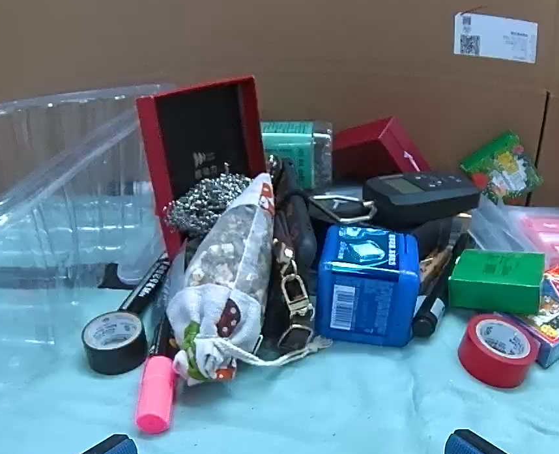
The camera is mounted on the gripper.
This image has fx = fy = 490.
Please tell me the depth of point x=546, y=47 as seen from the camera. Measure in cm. ~38.9 centimeters
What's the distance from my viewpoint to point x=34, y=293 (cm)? ~26.4 centimeters
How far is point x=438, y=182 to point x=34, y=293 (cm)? ~28.2 centimeters
